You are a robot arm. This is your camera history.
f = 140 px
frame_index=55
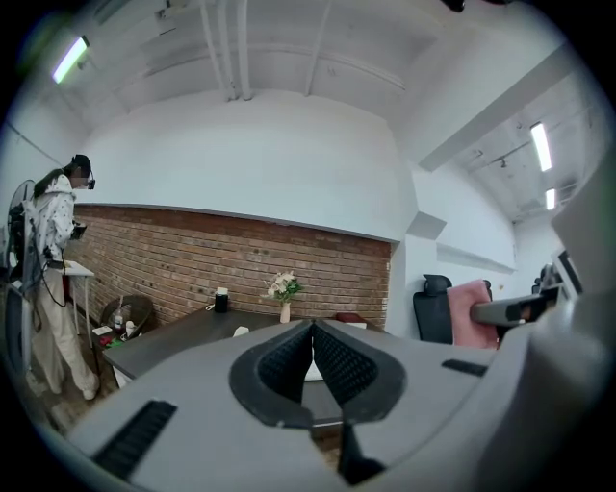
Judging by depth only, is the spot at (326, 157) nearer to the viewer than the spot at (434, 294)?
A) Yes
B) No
B
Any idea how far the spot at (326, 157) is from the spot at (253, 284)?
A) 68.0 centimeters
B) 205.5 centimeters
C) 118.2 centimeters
C
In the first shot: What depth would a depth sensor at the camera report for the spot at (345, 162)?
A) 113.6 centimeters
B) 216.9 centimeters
A
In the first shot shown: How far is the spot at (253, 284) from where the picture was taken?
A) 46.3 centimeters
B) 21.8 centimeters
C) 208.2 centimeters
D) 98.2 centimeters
D
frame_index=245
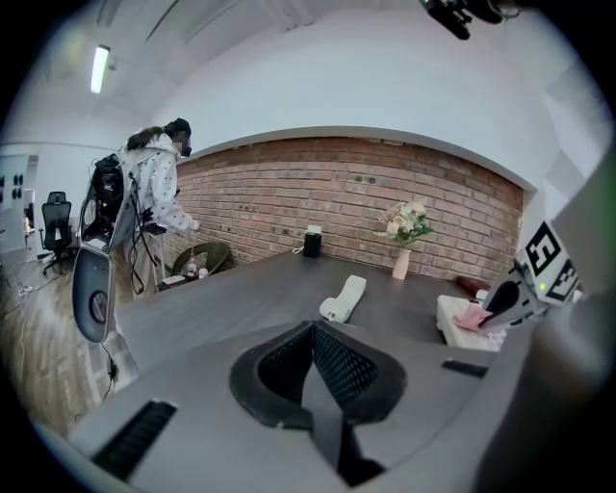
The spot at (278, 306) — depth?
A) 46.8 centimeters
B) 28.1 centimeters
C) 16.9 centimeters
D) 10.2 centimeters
B
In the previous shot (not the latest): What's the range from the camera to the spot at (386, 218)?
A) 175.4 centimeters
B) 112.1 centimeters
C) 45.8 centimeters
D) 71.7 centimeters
B
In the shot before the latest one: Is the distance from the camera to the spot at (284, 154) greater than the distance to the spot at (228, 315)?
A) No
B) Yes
B
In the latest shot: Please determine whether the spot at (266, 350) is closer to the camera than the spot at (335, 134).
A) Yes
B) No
A
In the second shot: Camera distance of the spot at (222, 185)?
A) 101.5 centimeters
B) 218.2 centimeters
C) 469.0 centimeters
A
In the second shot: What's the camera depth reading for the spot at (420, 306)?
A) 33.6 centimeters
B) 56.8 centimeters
A
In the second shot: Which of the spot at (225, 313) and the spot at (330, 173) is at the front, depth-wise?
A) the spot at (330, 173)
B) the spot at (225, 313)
B
